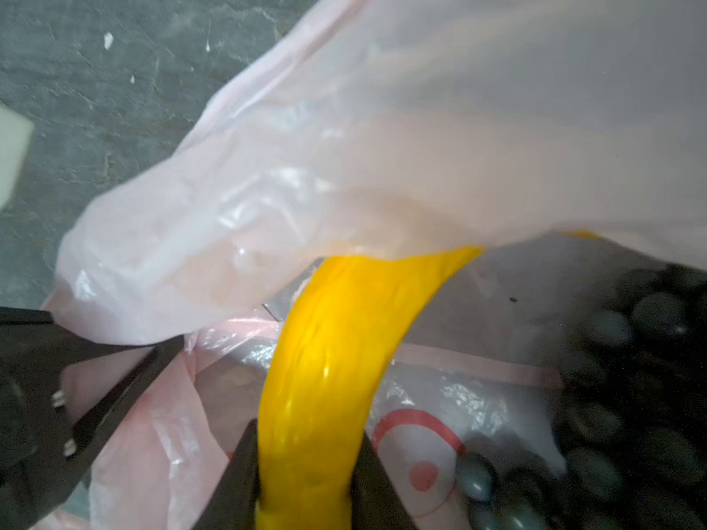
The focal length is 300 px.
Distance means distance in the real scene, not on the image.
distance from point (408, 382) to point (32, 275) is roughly 24 cm
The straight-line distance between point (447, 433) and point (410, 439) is 2 cm.
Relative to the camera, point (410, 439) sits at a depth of 16 cm.
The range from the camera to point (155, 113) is 17 cm.
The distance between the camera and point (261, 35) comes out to 18 cm.
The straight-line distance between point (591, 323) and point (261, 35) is 24 cm.
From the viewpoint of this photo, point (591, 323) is 17 cm away.
